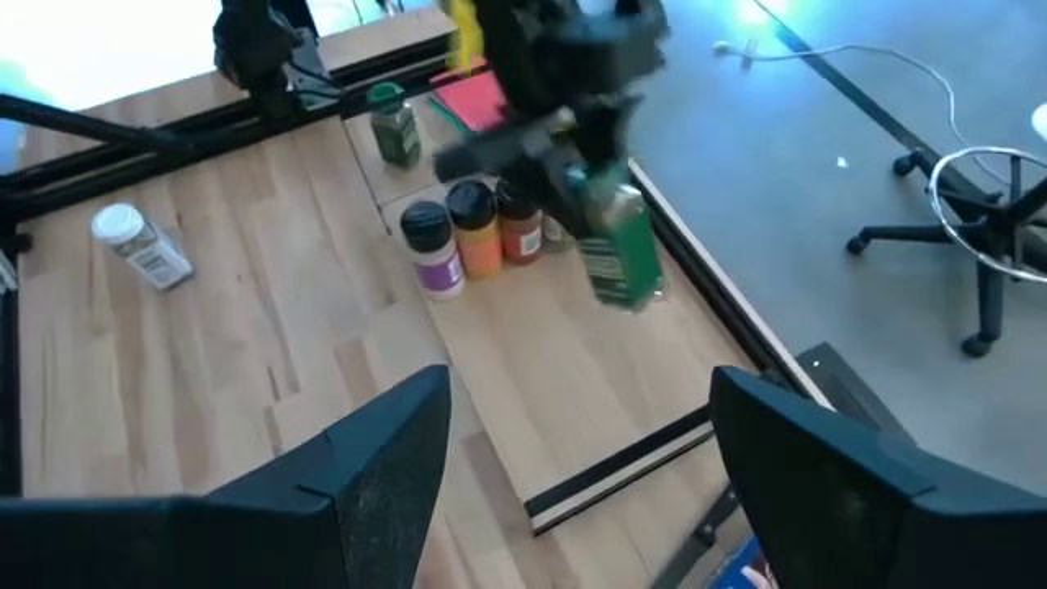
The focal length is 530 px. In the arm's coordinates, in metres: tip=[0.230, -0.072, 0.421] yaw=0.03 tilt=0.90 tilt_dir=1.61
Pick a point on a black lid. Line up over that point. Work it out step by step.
Black lid: at (422, 220)
Spot straight below the gripper: (552, 560)
Error right in the picture ≈ -0.116 m
Error up in the picture ≈ 0.265 m
Picture right, in the arm's axes = (cos(yaw), sin(yaw)) = (cos(0.03), sin(0.03)) = (1.000, 0.030)
Picture up, in the arm's axes = (-sin(yaw), cos(yaw)) = (-0.030, 1.000)
Move = error right × picture right + error up × picture up = -0.116 × (1.000, 0.030) + 0.265 × (-0.030, 1.000) = (-0.124, 0.262) m
Target = tip + move = (0.230, -0.072) + (-0.124, 0.262) = (0.106, 0.190) m
Distance to move = √((-0.124)² + 0.262²) = 0.290 m
Lined up already (within 0.02 m)? 0.290 ≥ 0.02, so no
